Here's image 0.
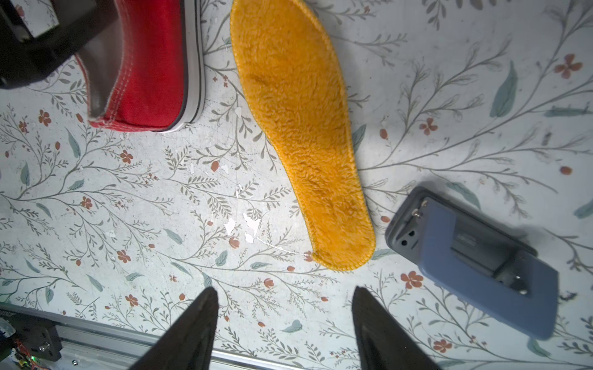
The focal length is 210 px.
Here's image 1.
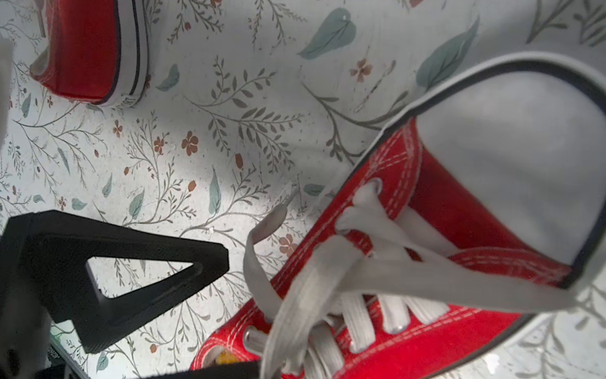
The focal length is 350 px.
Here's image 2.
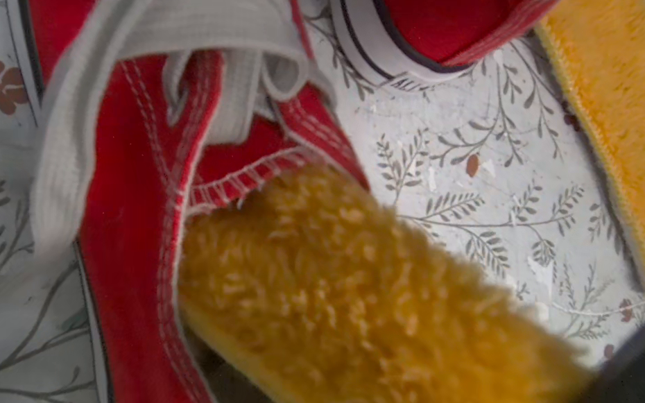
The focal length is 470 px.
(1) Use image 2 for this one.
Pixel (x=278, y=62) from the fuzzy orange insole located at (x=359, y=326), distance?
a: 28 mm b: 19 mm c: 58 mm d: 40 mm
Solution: c
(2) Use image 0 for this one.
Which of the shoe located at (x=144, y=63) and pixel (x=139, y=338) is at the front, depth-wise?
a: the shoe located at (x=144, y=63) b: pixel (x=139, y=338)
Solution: a
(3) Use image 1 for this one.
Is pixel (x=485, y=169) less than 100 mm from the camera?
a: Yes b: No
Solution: b
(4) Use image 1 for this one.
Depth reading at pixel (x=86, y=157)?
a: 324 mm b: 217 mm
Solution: a
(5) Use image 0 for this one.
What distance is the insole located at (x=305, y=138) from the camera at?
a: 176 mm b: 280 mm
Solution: a
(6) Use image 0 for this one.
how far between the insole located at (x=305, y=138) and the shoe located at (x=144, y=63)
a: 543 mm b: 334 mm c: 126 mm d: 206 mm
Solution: c
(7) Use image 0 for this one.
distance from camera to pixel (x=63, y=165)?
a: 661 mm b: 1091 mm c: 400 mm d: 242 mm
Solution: d
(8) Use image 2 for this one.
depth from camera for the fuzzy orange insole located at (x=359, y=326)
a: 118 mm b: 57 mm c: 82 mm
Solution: c
